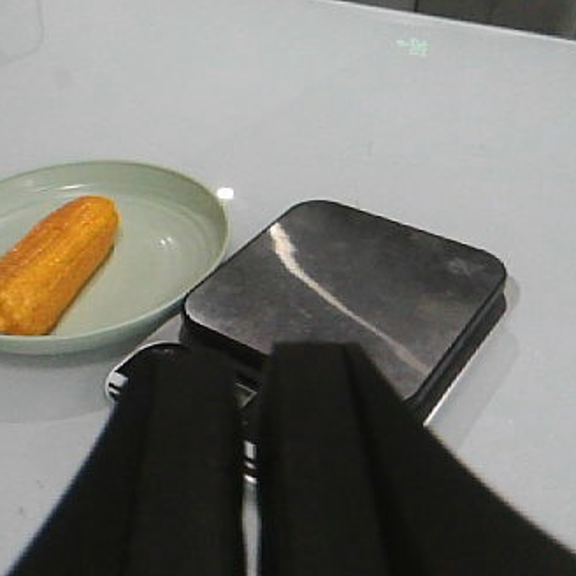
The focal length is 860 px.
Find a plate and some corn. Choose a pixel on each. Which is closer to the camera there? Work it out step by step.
Plate: at (172, 234), depth ≈ 57.1 cm
Corn: at (32, 283), depth ≈ 47.2 cm
Comparison: 47.2 < 57.1
Closer: corn
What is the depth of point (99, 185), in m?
0.62
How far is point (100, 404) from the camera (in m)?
0.45
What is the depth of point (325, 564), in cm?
7.8
